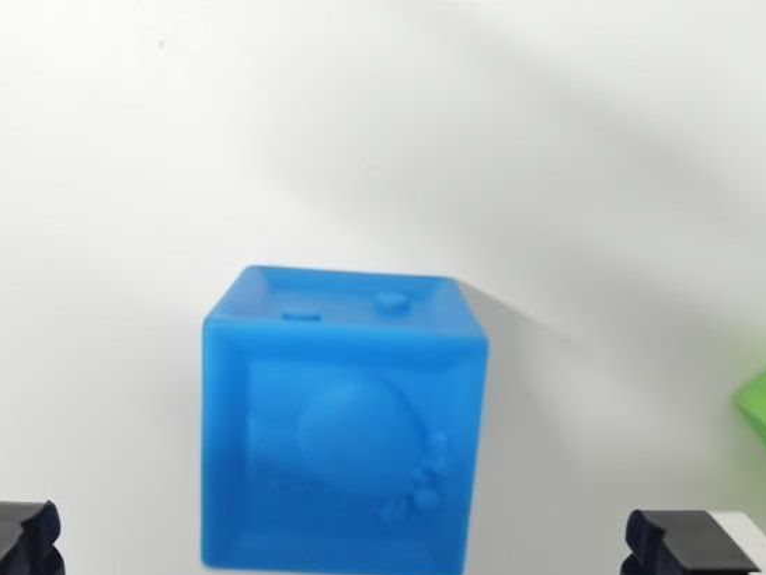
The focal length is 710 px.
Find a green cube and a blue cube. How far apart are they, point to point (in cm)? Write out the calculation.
Green cube: pixel (765, 398), depth ≈ 18.2 cm
Blue cube: pixel (344, 377), depth ≈ 13.7 cm
Offset in the image plane ≈ 10.6 cm
Depth offset = 18.2 - 13.7 = 4.5 cm
Distance = sqrt(offset in the image plane^2 + depth offset^2) = sqrt(10.6^2 + 4.5^2) = 11.5 cm
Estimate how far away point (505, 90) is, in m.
0.170
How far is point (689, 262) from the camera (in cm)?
18.2
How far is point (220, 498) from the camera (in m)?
0.140
